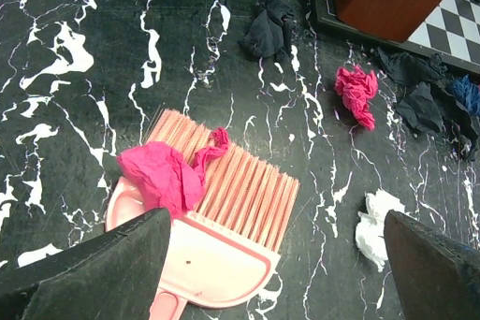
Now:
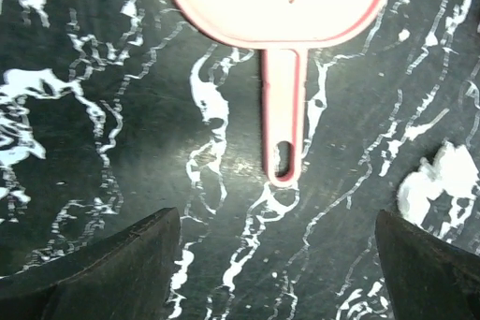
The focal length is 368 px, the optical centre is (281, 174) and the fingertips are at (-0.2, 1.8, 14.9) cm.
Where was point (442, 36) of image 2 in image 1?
[316, 129]
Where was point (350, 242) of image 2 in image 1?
[347, 305]
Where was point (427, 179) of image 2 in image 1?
[371, 225]
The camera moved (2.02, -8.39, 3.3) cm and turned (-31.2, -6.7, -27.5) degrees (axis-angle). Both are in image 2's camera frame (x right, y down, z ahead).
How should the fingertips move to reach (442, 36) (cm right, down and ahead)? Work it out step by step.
In image 1: (316, 129)
Lens distortion: small
With the camera's turn undone = (316, 129) rotated by (31.2, 6.7, 27.5) degrees = (451, -67)
Parallax in y = -67 - 36 = -103 px
Pixels from centre = -67 - 174 = -241 px
Depth = (focal length · move down - pixels from centre · move ahead) / parallax = (368 · (-8.39) - (-241) · 3.3) / (-103) = (-3087.52 - (-795.3)) / (-103) = -2292.22 / (-103) = 22.3 cm
Right of the camera ≈ 9.9 cm
Down from the camera ≈ -8.5 cm
Offset = (right, down, depth) - fingertips = (9.9, -8.5, 22.3) - (-0.2, 1.8, 14.9) = (10.1, -10.3, 7.4) cm
Between the fingers? no
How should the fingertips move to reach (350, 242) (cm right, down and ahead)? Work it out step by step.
In image 1: (347, 305)
Lens distortion: small
With the camera's turn undone = (347, 305) rotated by (31.2, 6.7, 27.5) degrees = (368, 132)
Parallax in y = 132 - 242 = -110 px
Pixels from centre = 132 - 174 = -42 px
Depth = (focal length · move down - pixels from centre · move ahead) / parallax = (368 · (-8.39) - (-42) · 3.3) / (-110) = (-3087.52 - (-138.6)) / (-110) = -2948.92 / (-110) = 26.8 cm
Right of the camera = (x - centre x) · depth / focal length = (350 - 281) · 26.8 / 368 = 5.0 cm
Down from the camera = (y - centre y) · depth / focal length = (242 - 174) · 26.8 / 368 = 5.0 cm
Offset = (right, down, depth) - fingertips = (5.0, 5.0, 26.8) - (-0.2, 1.8, 14.9) = (5.2, 3.2, 11.9) cm
Between the fingers? no
